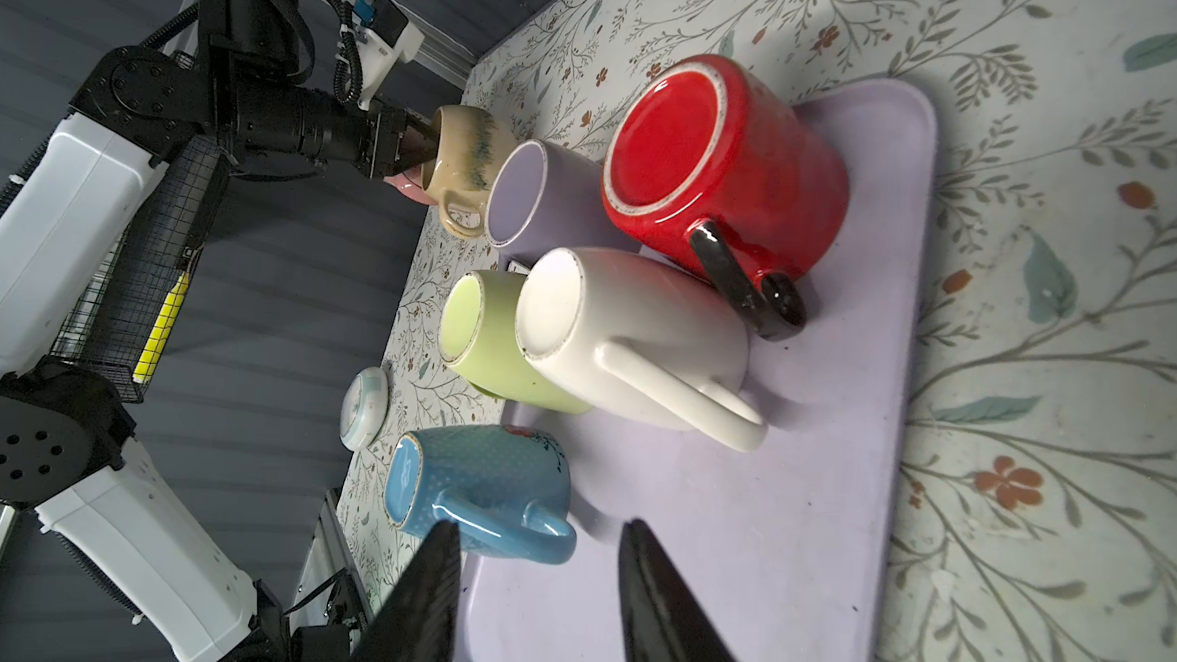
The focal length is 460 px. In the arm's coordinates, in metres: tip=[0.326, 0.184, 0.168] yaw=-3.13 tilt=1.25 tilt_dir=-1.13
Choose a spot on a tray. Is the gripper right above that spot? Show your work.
Tray: pixel (768, 523)
Spot straight below the gripper: (845, 565)
Error right in the picture ~ -0.027 m
Error up in the picture ~ 0.016 m
Picture right, in the arm's axes = (cos(yaw), sin(yaw)) = (cos(-3.13), sin(-3.13)) = (-1.000, -0.012)
Picture up, in the arm's axes = (-sin(yaw), cos(yaw)) = (0.012, -1.000)
Move = error right * picture right + error up * picture up = -0.027 * (-1.000, -0.012) + 0.016 * (0.012, -1.000) = (0.027, -0.016) m
Goal = tip + move = (0.326, 0.184) + (0.027, -0.016) = (0.353, 0.168) m
Length of the move = sqrt(0.027**2 + (-0.016)**2) = 0.031 m
Lined up (within 0.02 m)? 0.031 >= 0.02, so no
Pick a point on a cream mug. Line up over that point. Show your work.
Cream mug: pixel (638, 339)
Spot straight below the gripper: (845, 565)
Error right in the picture ~ -0.027 m
Error up in the picture ~ 0.078 m
Picture right, in the arm's axes = (cos(yaw), sin(yaw)) = (cos(-3.13), sin(-3.13)) = (-1.000, -0.012)
Picture up, in the arm's axes = (-sin(yaw), cos(yaw)) = (0.012, -1.000)
Move = error right * picture right + error up * picture up = -0.027 * (-1.000, -0.012) + 0.078 * (0.012, -1.000) = (0.028, -0.078) m
Goal = tip + move = (0.326, 0.184) + (0.028, -0.078) = (0.354, 0.106) m
Length of the move = sqrt(0.028**2 + (-0.078)**2) = 0.083 m
Lined up before moving (within 0.02 m)? 0.083 >= 0.02, so no
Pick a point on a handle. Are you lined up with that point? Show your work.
Handle: pixel (714, 410)
Spot straight below the gripper: (845, 565)
Error right in the picture ~ -0.012 m
Error up in the picture ~ 0.051 m
Picture right, in the arm's axes = (cos(yaw), sin(yaw)) = (cos(-3.13), sin(-3.13)) = (-1.000, -0.012)
Picture up, in the arm's axes = (-sin(yaw), cos(yaw)) = (0.012, -1.000)
Move = error right * picture right + error up * picture up = -0.012 * (-1.000, -0.012) + 0.051 * (0.012, -1.000) = (0.013, -0.051) m
Goal = tip + move = (0.326, 0.184) + (0.013, -0.051) = (0.339, 0.133) m
Length of the move = sqrt(0.013**2 + (-0.051)**2) = 0.053 m
Lined up (within 0.02 m)? 0.053 >= 0.02, so no
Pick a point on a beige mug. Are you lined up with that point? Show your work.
Beige mug: pixel (475, 143)
Spot straight below the gripper: (845, 565)
Error right in the picture ~ -0.190 m
Error up in the picture ~ 0.341 m
Picture right, in the arm's axes = (cos(yaw), sin(yaw)) = (cos(-3.13), sin(-3.13)) = (-1.000, -0.012)
Picture up, in the arm's axes = (-sin(yaw), cos(yaw)) = (0.012, -1.000)
Move = error right * picture right + error up * picture up = -0.190 * (-1.000, -0.012) + 0.341 * (0.012, -1.000) = (0.194, -0.339) m
Goal = tip + move = (0.326, 0.184) + (0.194, -0.339) = (0.520, -0.155) m
Length of the move = sqrt(0.194**2 + (-0.339)**2) = 0.391 m
Lined up (within 0.02 m)? 0.391 >= 0.02, so no
